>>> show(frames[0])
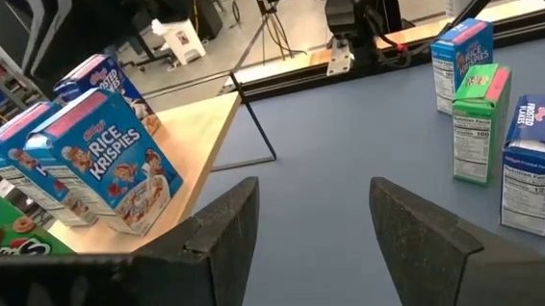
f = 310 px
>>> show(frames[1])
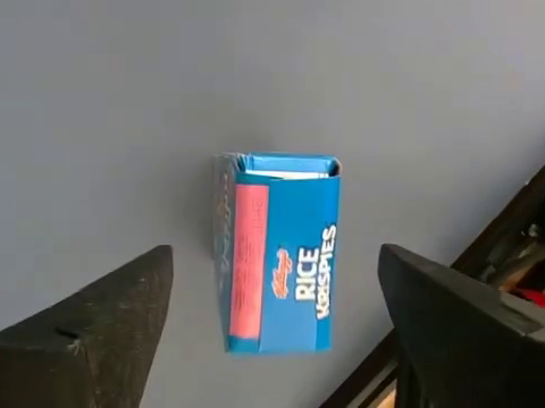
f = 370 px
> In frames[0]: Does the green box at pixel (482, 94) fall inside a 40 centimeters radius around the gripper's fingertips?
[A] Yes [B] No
A
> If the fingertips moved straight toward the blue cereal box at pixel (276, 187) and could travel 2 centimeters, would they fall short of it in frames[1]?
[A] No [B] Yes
B
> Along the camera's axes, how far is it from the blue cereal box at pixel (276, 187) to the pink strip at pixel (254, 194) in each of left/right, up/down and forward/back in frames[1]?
0.8 centimeters left, 0.2 centimeters down and 0.1 centimeters forward
